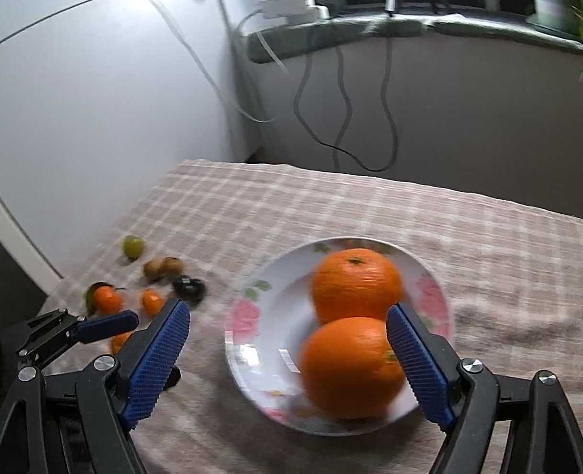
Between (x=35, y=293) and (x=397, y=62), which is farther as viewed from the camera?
(x=397, y=62)

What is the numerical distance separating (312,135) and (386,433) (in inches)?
25.67

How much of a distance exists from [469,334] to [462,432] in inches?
7.81

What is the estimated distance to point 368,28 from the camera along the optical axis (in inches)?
18.09

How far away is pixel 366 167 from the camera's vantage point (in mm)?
699

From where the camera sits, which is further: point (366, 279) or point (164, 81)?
point (164, 81)

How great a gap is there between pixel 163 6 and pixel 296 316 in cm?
62.9

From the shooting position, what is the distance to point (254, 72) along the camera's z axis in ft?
2.17

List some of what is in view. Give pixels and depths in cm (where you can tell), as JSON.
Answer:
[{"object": "dark sill", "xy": [427, 25], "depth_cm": 39.8}, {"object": "potted plant", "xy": [557, 3]}, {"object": "beige checked cloth", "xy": [499, 249], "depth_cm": 26.2}]

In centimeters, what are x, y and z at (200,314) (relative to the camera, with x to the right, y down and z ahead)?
(-9.3, 8.0, 28.8)

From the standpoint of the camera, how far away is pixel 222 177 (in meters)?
0.48

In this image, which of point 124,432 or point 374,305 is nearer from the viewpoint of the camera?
point 124,432

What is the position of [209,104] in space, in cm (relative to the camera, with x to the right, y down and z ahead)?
(-19.3, -31.3, 63.2)

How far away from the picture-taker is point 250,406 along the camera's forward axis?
210mm

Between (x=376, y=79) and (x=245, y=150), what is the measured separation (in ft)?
1.33

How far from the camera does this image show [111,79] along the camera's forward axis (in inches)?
15.76

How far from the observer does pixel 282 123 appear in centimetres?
72.7

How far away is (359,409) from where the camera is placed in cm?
14.4
